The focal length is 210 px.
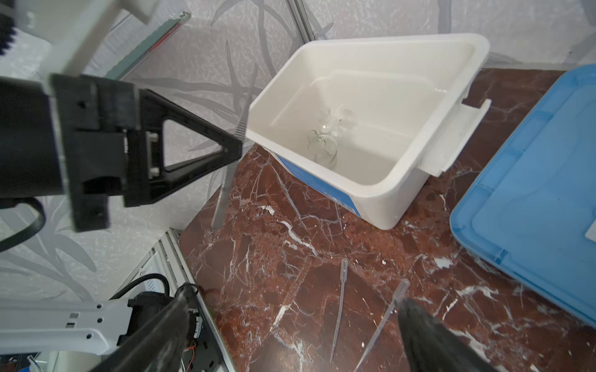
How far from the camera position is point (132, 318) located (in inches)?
12.80

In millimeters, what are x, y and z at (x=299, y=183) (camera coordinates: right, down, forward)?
(22, -8, 498)

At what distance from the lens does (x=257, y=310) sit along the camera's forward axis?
15.62 inches

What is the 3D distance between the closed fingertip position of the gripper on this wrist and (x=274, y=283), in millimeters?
338

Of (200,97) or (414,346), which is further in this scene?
(200,97)

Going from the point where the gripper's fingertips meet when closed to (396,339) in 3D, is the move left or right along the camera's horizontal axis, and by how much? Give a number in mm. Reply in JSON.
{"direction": "right", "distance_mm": 146}

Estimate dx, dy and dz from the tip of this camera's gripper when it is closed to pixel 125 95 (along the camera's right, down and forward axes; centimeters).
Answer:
(-7.7, -9.1, 0.5)

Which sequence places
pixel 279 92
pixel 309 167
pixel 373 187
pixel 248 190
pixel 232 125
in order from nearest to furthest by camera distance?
pixel 373 187 < pixel 309 167 < pixel 279 92 < pixel 248 190 < pixel 232 125

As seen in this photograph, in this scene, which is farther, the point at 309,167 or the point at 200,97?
the point at 200,97

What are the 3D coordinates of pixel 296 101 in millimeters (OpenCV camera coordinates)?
(13, -181, 474)

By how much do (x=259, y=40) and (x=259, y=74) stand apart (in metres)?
0.085

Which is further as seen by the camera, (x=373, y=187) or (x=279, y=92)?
(x=279, y=92)

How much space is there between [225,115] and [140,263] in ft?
1.632

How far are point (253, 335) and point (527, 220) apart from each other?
44.4 centimetres

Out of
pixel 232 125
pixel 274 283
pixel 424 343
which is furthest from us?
pixel 232 125

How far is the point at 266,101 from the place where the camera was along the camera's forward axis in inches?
17.11

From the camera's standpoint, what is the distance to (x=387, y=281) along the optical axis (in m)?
0.322

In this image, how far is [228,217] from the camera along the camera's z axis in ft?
1.830

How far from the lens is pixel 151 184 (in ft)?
0.436

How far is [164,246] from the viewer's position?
0.629m

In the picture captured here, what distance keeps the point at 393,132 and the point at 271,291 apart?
391 mm

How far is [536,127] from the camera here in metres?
0.320

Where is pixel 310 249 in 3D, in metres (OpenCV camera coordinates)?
(0.039, 0.112, 0.407)

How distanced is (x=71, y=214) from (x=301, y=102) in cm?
45.1

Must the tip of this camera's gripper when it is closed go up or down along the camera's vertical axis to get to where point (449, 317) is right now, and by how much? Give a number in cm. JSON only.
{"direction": "down", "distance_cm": 10.8}

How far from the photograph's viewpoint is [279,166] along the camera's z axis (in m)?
0.562

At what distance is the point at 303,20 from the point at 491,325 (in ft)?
2.572
